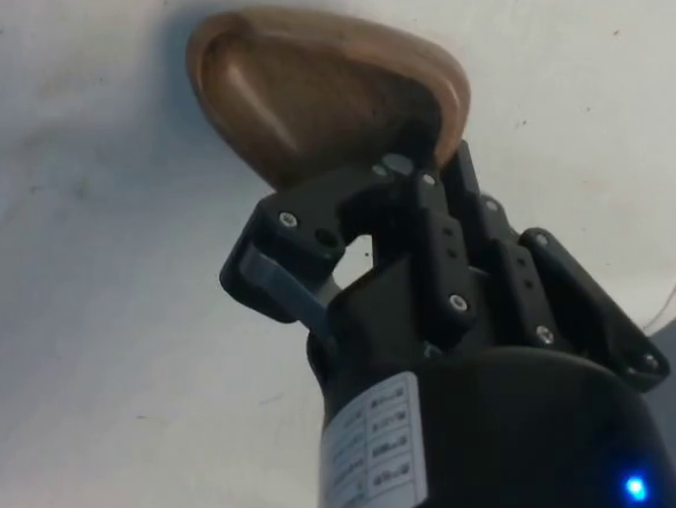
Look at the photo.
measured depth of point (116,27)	24.4 cm
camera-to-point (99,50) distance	24.7 cm
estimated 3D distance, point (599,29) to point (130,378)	28.1 cm
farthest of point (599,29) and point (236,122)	point (599,29)
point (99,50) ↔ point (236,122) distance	5.3 cm
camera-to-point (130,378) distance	36.2 cm
